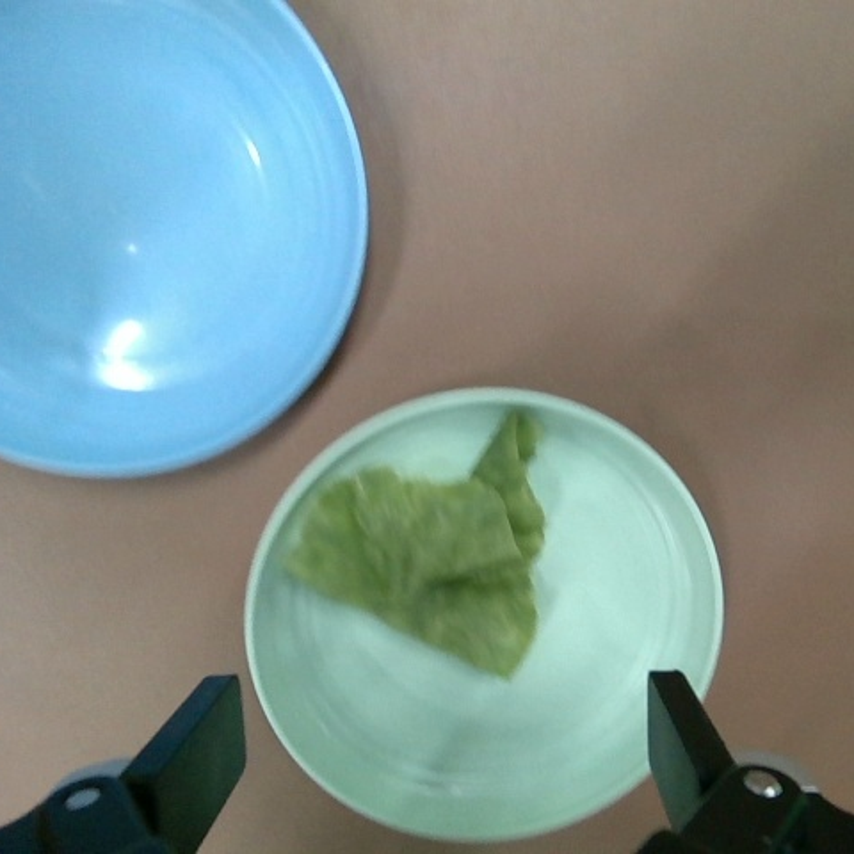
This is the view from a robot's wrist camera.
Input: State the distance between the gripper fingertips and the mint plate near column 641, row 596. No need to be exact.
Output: 161 mm
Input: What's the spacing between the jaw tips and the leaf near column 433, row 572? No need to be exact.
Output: 119 mm
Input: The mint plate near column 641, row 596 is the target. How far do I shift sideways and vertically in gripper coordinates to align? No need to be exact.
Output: 78 mm to the right, 30 mm down
